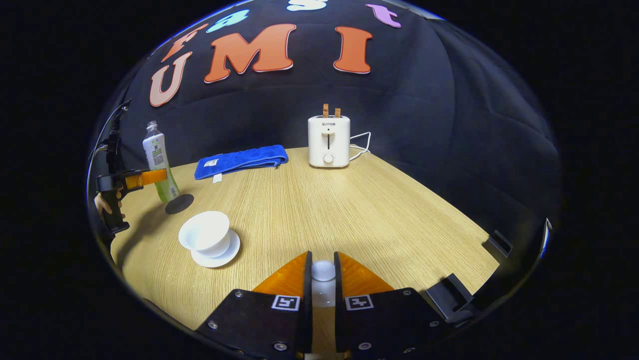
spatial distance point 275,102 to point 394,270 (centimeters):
68.8
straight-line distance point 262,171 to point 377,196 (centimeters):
35.4
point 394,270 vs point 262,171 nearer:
point 394,270
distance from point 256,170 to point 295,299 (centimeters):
48.2
